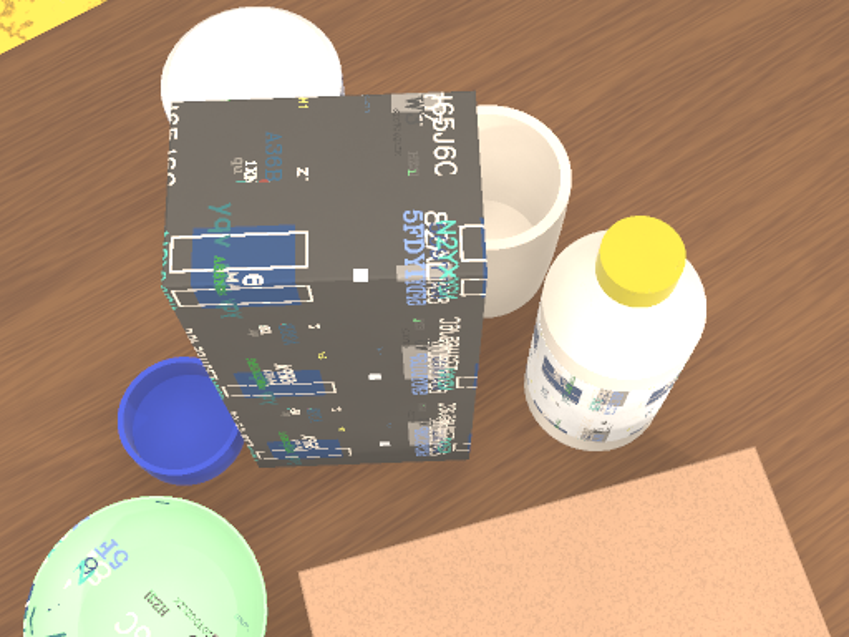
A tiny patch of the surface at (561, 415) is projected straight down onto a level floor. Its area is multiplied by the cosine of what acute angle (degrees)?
90
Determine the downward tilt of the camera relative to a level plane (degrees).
67
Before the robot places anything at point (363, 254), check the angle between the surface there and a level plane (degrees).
0
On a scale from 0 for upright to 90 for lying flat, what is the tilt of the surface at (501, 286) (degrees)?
2
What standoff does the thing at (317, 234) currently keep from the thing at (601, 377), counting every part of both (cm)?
3
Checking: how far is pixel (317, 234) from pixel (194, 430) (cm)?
21
